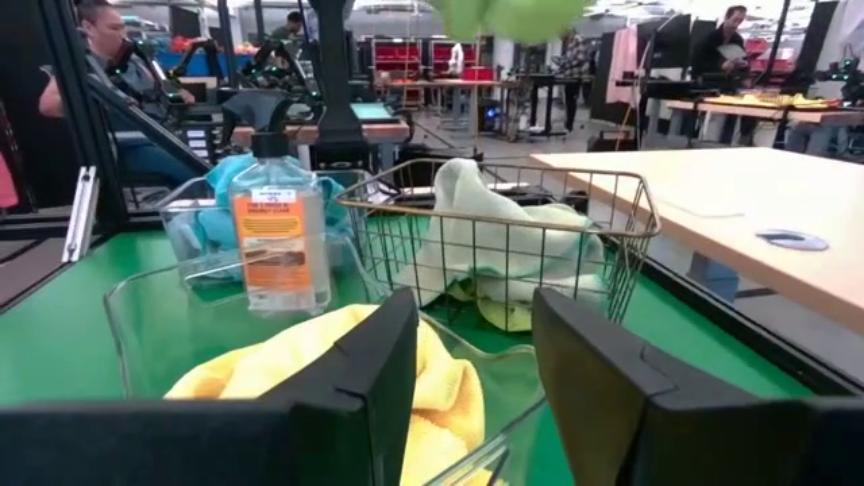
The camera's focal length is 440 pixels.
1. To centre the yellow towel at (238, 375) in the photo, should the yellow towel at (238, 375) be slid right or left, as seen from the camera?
Right
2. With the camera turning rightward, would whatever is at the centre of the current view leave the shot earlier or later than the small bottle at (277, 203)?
Later
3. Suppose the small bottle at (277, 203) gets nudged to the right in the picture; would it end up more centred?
Yes
